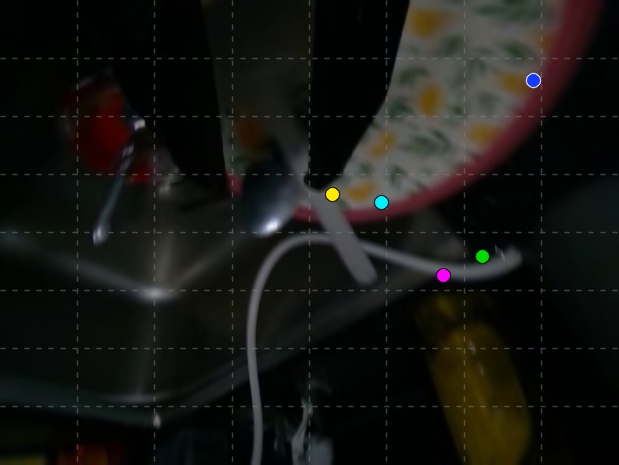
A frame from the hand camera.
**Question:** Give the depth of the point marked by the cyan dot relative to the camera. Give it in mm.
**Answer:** 266 millimeters

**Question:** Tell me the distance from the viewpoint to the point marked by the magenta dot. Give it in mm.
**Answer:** 368 millimeters

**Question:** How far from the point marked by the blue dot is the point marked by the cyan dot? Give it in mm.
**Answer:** 108 millimeters

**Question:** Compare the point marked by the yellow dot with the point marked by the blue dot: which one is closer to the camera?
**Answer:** the point marked by the blue dot

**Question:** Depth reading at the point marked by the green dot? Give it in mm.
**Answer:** 351 millimeters

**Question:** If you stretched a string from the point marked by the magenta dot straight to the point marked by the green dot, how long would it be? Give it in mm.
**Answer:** 38 millimeters

